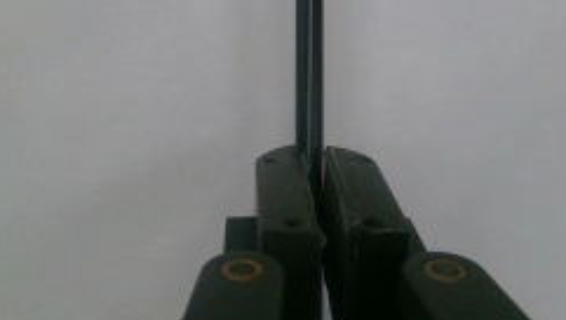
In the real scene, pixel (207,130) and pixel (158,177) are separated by 1.7cm, point to point.
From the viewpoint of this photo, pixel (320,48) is 11.7cm away.
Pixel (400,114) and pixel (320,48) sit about 3.0cm from each other.
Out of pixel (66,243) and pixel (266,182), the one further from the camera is pixel (66,243).
